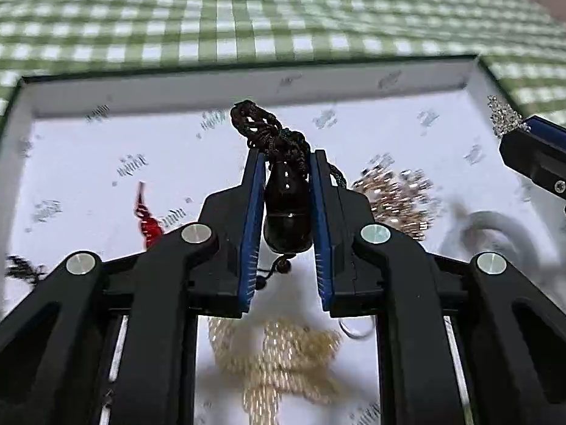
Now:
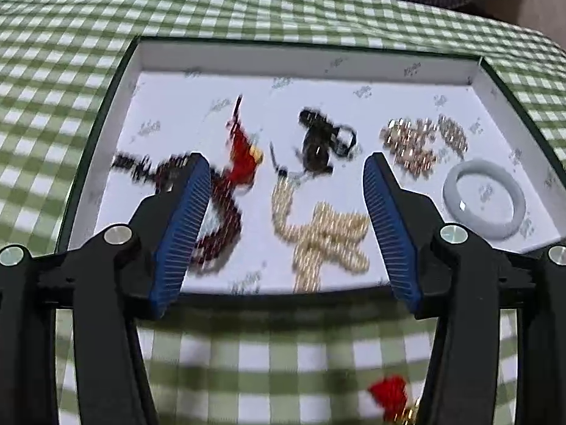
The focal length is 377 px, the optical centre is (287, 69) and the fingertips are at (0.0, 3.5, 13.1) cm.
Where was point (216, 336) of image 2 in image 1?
out of view
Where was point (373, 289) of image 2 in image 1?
out of view
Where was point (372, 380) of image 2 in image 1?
out of view
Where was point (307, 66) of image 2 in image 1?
[250, 90]
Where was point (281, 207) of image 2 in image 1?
[221, 331]
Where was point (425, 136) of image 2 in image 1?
[414, 195]
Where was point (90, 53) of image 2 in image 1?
out of view
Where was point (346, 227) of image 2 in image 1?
[309, 351]
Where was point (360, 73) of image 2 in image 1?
[320, 91]
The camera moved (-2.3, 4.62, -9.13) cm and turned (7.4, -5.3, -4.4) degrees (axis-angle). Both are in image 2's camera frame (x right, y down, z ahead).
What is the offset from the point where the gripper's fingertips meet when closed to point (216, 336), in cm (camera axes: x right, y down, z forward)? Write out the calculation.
In image 1: out of view, so can't triangulate
Depth by eye ≈ 14.8 cm
Right of the camera ≈ -3.5 cm
Down from the camera ≈ 13.0 cm
Offset = (right, down, depth) − fingertips = (-3.5, 13.0, 14.8) − (0.0, 3.5, 13.1) = (-3.5, 9.5, 1.7) cm
Between the fingers? no
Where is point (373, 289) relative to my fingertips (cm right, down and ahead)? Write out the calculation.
In image 1: out of view, so can't triangulate
Depth by eye ≈ 15.2 cm
Right of the camera ≈ 4.0 cm
Down from the camera ≈ 10.3 cm
Offset = (right, down, depth) − fingertips = (4.0, 10.3, 15.2) − (0.0, 3.5, 13.1) = (4.0, 6.8, 2.1) cm
Between the fingers? no
